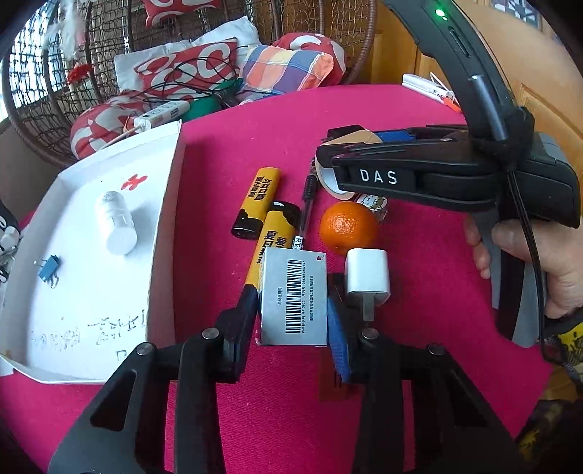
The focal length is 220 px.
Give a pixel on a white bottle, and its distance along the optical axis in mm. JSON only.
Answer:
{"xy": [115, 219], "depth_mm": 148}

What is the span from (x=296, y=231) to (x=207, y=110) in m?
0.398

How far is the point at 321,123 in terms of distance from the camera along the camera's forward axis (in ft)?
0.966

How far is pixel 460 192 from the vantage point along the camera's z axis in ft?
0.204

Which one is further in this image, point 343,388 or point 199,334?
point 343,388

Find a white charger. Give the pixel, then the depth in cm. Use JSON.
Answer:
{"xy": [366, 274], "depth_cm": 12.0}

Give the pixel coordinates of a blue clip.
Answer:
(49, 272)

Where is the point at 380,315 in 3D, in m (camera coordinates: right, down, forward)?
(0.059, 0.049, 0.130)

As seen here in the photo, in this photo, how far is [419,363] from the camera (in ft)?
0.202

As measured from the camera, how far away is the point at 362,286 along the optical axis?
0.116 meters

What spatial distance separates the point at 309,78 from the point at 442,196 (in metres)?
0.466

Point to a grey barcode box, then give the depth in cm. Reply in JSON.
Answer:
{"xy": [293, 299], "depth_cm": 10.4}

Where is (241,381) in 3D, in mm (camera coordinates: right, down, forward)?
(-27, 82, 109)

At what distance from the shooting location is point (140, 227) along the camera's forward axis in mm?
181

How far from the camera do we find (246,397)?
0.103m

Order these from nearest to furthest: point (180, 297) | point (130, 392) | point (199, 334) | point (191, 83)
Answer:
point (130, 392) → point (199, 334) → point (180, 297) → point (191, 83)

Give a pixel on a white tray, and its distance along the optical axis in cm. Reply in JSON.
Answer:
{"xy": [166, 204], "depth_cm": 15.4}

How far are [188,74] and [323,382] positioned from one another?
0.839 m

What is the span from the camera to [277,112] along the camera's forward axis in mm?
325

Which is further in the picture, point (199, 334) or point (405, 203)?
point (405, 203)

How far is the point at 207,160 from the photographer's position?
0.246 meters

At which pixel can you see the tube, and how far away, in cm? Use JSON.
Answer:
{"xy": [328, 184], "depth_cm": 18.9}

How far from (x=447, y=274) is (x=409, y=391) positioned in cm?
9.4
